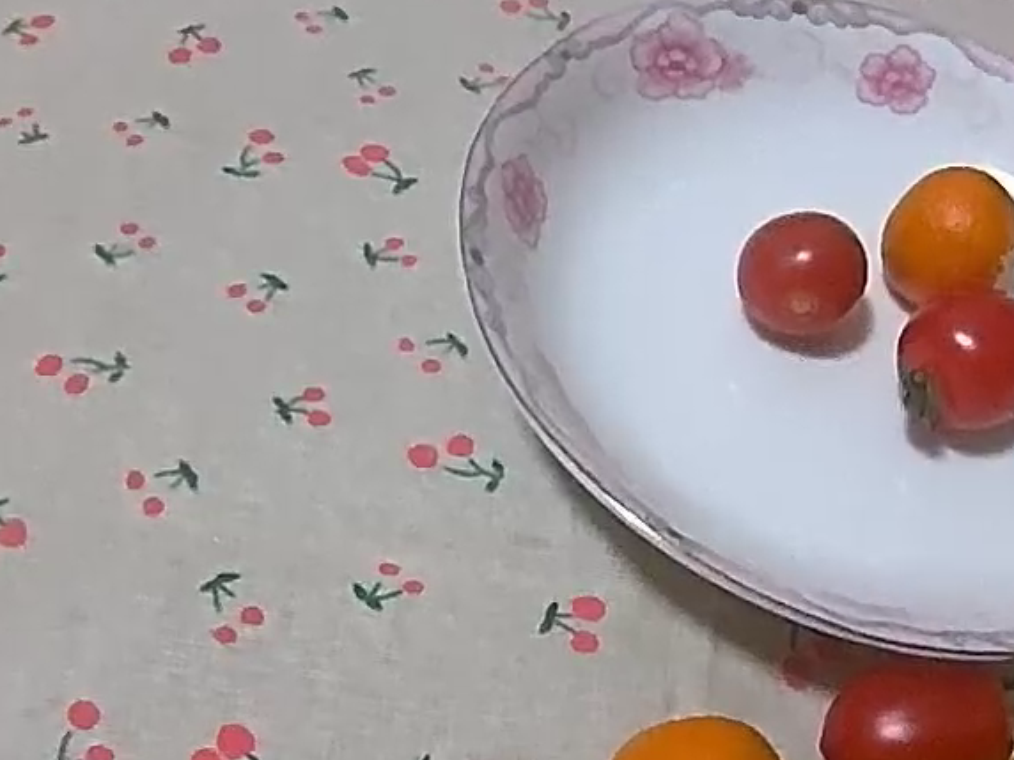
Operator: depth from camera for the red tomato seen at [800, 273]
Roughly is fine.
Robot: From the viewpoint of this photo, the red tomato seen at [800, 273] is 0.28 metres away.
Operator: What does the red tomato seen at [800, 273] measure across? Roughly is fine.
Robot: To fit around the red tomato seen at [800, 273], the fingers should spread 0.03 metres.
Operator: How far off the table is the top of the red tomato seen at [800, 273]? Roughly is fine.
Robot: Measured up from the table, the highest point of the red tomato seen at [800, 273] is at 0.03 metres.
